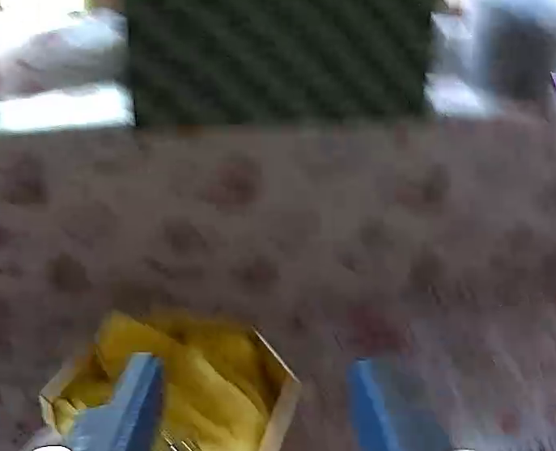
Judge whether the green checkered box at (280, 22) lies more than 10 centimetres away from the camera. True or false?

True.

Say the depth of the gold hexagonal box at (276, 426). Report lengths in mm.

About 202 millimetres.

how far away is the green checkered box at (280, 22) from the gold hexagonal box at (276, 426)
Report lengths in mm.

About 198 millimetres.

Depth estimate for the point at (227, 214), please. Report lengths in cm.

About 32.2 centimetres.

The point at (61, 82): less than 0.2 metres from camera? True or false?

False.

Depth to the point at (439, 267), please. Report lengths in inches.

About 14.8 inches.

